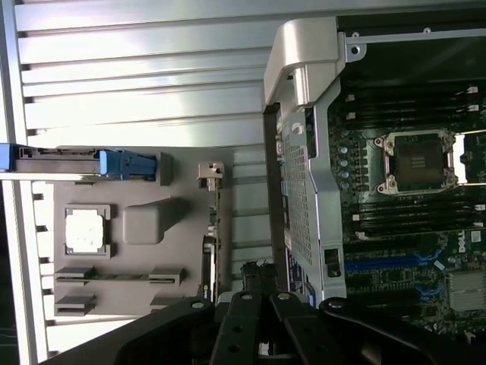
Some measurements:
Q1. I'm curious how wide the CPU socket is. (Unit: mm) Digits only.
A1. 81

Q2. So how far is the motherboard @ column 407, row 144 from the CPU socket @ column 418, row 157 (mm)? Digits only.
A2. 20

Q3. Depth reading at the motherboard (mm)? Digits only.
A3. 350

